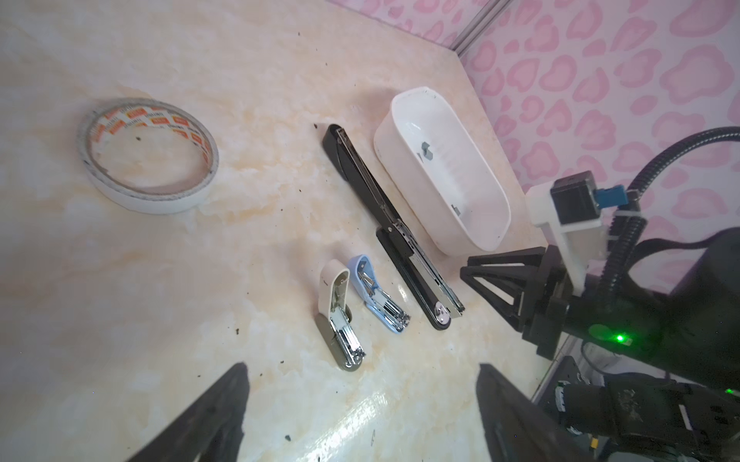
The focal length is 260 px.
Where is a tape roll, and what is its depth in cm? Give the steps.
Pixel: (124, 112)
Endpoints: (130, 209), (161, 102)
Size in pixels = sqrt((161 - 130)**2 + (209 - 102)**2) = 111 px
Physical size ~ 9.2 cm
Depth = focal length * physical size / size in pixels = 260 * 9.2 / 111 = 21.5 cm
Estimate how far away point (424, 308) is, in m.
0.338
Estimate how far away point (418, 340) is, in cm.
32.2
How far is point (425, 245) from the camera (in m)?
0.388
